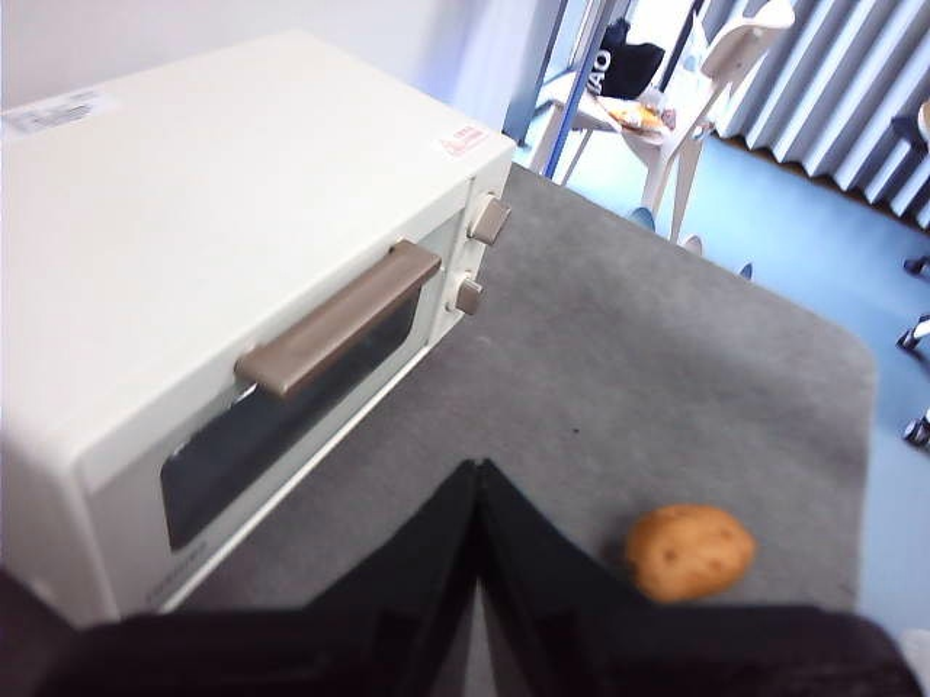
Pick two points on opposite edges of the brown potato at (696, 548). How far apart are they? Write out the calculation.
Actual size ≈ 9.3 cm
Opposite edges: (626, 560), (754, 540)
Size in pixels = √((754 − 626)² + (560 − 540)²) = 130 px
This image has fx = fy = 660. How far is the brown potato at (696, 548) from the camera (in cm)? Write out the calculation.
Distance from the camera = focal length × actual size ÷ size in pixels = 660 × 9.3 ÷ 130 = 47.2 cm
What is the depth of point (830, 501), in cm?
58.1
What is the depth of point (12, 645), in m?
0.362
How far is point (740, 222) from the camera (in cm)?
264.2
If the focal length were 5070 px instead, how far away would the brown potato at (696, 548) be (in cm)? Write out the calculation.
Distance from the camera = focal length × actual size ÷ size in pixels = 5070 × 9.3 ÷ 130 = 362.7 cm
